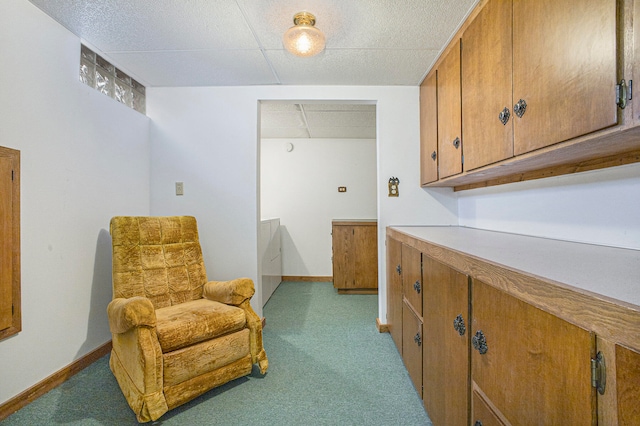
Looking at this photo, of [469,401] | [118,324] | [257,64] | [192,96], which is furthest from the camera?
[192,96]

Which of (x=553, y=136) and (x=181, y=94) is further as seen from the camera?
(x=181, y=94)

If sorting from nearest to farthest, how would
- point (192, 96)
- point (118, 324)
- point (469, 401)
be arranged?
point (469, 401) < point (118, 324) < point (192, 96)

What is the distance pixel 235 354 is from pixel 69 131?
5.88ft

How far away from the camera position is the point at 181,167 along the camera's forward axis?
2.50 meters

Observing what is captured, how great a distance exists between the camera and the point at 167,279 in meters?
1.92

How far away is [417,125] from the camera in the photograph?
247 cm

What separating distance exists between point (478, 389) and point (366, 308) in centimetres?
214

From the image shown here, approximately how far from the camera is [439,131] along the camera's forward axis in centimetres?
204

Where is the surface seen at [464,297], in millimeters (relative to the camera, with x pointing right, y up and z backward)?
(526, -308, -994)

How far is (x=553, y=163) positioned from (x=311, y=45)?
4.75 feet

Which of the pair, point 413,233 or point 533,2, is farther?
point 413,233

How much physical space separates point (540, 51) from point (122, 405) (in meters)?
2.60

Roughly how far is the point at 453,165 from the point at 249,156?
1672mm

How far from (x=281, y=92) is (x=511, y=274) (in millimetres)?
2312

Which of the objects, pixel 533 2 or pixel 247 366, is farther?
pixel 247 366

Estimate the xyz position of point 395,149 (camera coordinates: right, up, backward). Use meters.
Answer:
(0.68, 0.58, -2.47)

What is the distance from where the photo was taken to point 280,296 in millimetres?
3424

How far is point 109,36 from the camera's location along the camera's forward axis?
1.79m

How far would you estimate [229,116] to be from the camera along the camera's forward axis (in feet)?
8.14

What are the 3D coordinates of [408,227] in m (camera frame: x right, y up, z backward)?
(0.76, -0.12, -2.33)

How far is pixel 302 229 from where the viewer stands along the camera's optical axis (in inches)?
167

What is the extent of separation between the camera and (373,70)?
2.19 m
